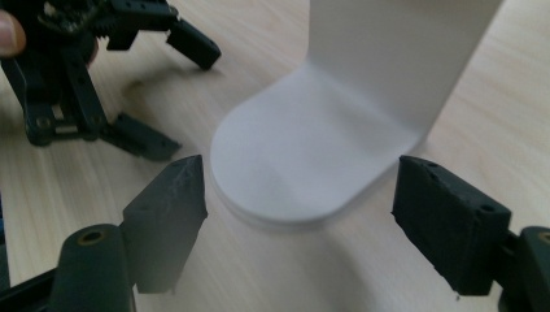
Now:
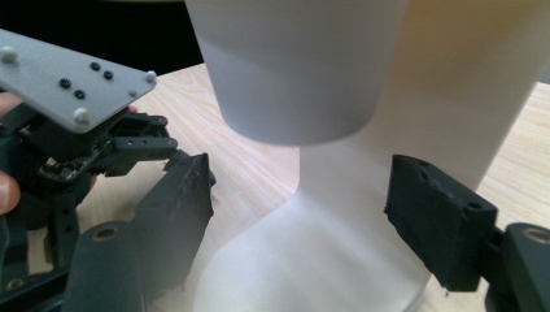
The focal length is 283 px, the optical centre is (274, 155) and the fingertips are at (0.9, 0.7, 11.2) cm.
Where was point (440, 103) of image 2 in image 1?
out of view
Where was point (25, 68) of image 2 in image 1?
out of view
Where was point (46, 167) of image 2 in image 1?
[44, 15]
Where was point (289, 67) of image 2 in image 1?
out of view
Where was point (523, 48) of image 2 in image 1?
out of view
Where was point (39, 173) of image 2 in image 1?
[39, 22]
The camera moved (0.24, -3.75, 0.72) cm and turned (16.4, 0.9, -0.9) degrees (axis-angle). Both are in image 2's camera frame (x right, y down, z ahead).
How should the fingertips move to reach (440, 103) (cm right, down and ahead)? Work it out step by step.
Match in image 1: out of view, so can't triangulate
Depth ~ 12.6 cm
Right of the camera = (x - centre x) * depth / focal length = (440 - 274) * 12.6 / 283 = 7.4 cm
Down from the camera = (y - centre y) * depth / focal length = (103 - 155) * 12.6 / 283 = -2.3 cm
Offset = (right, down, depth) - fingertips = (7.4, -2.3, 12.6) - (0.9, 0.7, 11.2) = (6.5, -3.0, 1.4) cm
Between the fingers? no
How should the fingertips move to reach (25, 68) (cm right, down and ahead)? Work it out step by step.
Match in image 1: out of view, so can't triangulate
Depth ~ 12.8 cm
Right of the camera ~ -11.4 cm
Down from the camera ~ -4.0 cm
Offset = (right, down, depth) - fingertips = (-11.4, -4.0, 12.8) - (0.9, 0.7, 11.2) = (-12.3, -4.7, 1.6) cm
Between the fingers? no
